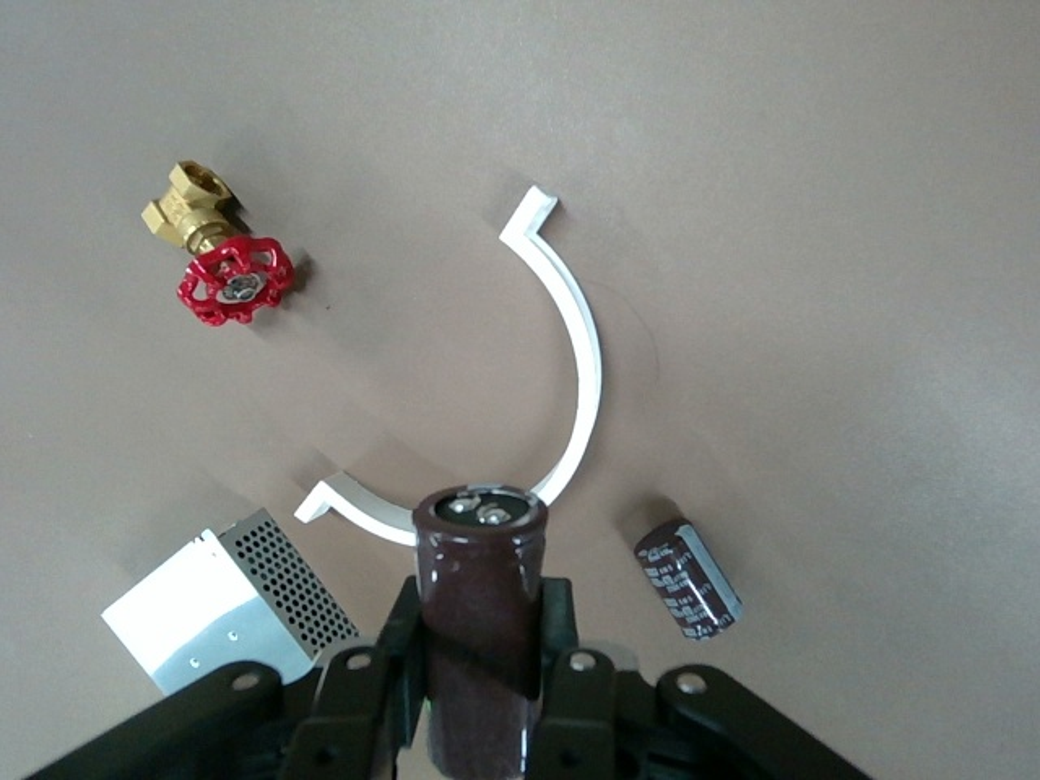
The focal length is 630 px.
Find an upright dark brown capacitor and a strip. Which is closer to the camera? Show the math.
Upright dark brown capacitor: at (481, 554), depth ~ 12.6 cm
Strip: at (587, 368), depth ~ 26.6 cm
Compare the depths: 12.6 < 26.6
Closer to the camera: upright dark brown capacitor
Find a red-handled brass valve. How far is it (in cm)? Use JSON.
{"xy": [220, 259], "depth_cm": 26.9}
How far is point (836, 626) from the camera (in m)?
0.291
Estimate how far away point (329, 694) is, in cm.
10.7
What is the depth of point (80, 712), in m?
0.415
